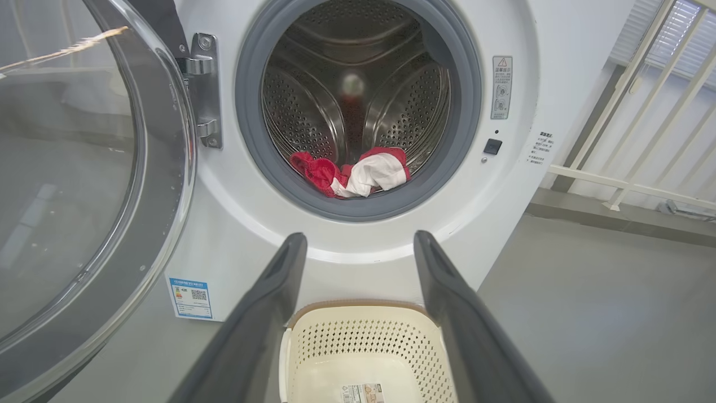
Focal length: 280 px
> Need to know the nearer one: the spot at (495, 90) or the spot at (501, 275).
the spot at (495, 90)
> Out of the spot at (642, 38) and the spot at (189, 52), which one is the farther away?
the spot at (642, 38)
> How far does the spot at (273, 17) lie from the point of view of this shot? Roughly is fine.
30 centimetres
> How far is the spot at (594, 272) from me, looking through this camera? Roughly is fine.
103 centimetres
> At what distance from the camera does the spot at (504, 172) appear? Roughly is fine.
41 centimetres
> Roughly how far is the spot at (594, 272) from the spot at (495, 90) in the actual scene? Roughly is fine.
110 centimetres
